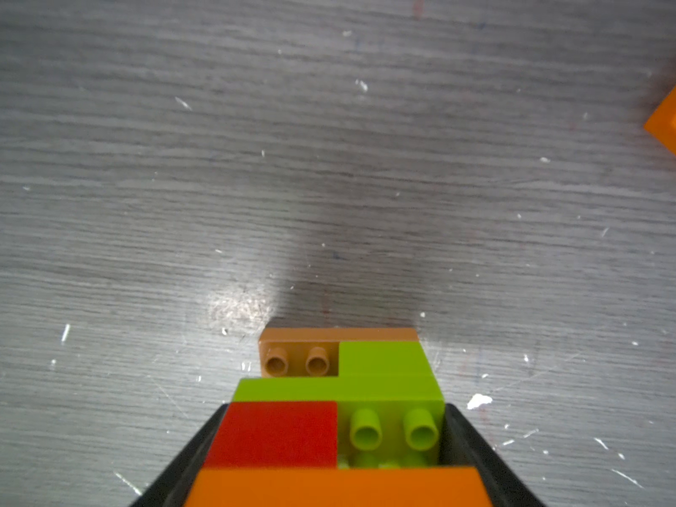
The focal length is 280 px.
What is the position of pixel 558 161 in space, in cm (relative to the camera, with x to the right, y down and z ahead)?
(7.6, -2.9, 9.5)

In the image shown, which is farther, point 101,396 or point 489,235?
point 101,396

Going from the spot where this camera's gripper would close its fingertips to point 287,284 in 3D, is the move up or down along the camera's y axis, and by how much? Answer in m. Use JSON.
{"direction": "up", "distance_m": 0.040}

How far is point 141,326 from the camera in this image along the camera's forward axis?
0.399 ft

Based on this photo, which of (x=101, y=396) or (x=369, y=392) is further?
(x=101, y=396)

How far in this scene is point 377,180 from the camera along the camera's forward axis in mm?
100

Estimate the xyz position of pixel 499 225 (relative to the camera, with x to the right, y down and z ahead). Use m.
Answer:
(0.059, -0.009, 0.102)

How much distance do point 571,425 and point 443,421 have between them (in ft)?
0.288

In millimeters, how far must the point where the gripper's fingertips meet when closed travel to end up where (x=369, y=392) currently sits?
17

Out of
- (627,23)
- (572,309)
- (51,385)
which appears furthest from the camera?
(51,385)

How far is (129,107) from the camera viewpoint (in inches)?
3.88

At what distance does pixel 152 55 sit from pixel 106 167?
4.0 cm

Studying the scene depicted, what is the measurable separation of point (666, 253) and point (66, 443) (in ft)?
0.891

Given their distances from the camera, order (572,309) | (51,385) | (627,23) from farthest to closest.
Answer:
(51,385), (572,309), (627,23)

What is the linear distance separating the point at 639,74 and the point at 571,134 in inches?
0.96

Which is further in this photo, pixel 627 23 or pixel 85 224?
pixel 85 224

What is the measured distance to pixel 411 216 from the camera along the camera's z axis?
103 millimetres

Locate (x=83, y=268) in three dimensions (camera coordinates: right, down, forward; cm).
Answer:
(-10.1, 0.6, 11.6)

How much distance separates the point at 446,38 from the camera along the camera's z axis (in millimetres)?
87

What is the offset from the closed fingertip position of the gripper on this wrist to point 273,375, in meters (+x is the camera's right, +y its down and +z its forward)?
(-0.028, -0.008, 0.012)

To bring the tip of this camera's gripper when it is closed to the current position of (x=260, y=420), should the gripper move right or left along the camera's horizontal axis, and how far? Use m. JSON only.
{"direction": "left", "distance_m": 0.024}

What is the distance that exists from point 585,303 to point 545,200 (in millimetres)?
44

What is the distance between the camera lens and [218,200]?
0.346 feet

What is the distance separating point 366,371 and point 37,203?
0.134 m

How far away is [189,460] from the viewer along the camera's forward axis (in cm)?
6.9

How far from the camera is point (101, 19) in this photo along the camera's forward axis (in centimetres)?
9.2

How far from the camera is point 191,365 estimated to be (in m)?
0.126
